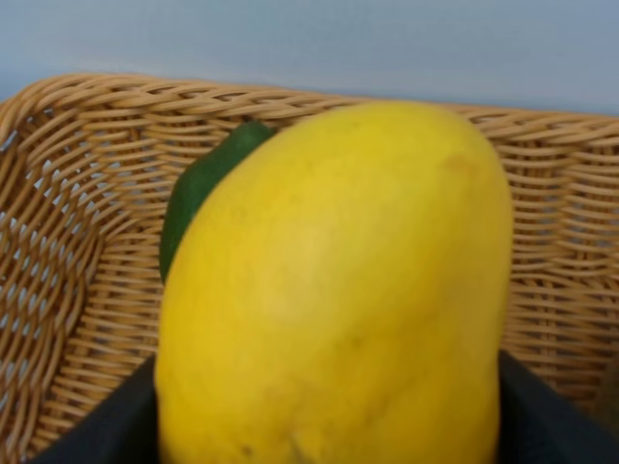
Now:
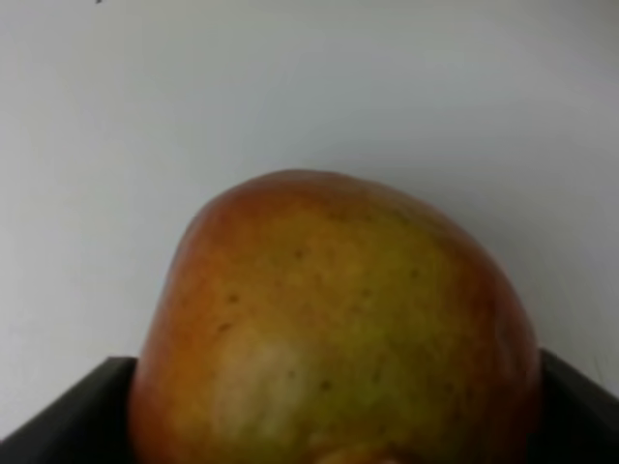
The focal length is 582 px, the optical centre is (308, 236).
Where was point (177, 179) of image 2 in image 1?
out of view
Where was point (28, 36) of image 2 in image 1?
out of view
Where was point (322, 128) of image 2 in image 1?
out of view
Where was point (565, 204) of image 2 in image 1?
out of view
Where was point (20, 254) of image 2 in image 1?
out of view
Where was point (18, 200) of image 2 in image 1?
out of view
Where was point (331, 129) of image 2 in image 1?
out of view
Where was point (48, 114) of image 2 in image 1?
out of view
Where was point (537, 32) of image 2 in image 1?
out of view
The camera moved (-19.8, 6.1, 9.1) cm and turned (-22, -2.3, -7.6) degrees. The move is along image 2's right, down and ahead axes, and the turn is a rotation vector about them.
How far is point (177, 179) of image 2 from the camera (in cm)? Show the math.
Match in image 1: out of view, so can't triangulate
Depth by eye ≈ 16.5 cm
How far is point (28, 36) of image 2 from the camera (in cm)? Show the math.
Match in image 1: out of view, so can't triangulate
Depth by eye ≈ 17.3 cm
